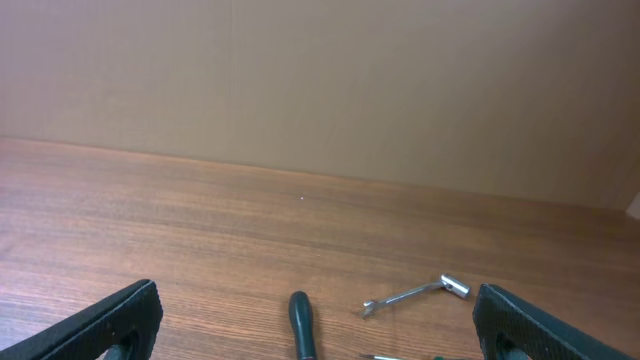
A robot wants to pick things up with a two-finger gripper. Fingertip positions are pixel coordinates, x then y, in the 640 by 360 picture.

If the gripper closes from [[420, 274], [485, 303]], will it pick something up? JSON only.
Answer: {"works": true}

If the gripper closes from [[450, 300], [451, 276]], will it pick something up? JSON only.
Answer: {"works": true}

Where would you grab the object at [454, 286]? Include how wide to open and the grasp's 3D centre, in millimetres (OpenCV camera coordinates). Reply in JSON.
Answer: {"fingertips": [[417, 273], [488, 305]], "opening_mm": 81, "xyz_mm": [156, 127, 375]}

